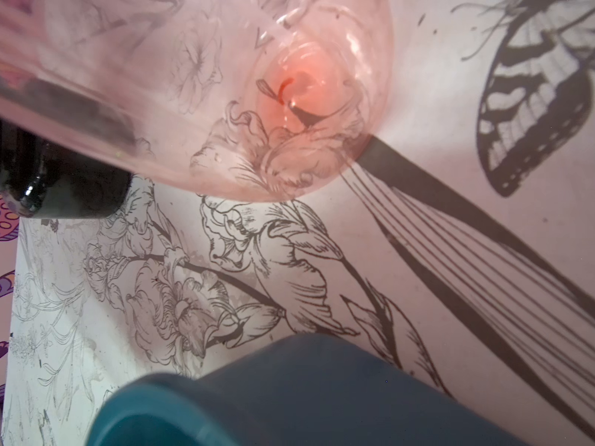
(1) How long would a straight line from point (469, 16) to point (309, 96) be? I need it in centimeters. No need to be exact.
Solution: Roughly 6 centimeters.
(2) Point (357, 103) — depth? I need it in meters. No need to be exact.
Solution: Roughly 0.10 meters.
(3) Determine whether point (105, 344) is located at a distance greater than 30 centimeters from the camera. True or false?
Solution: False.
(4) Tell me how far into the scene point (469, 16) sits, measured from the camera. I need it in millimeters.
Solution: Roughly 76 millimeters.
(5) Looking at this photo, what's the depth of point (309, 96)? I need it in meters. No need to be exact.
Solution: Roughly 0.11 meters.
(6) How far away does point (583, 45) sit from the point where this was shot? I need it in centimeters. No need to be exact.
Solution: Roughly 6 centimeters.
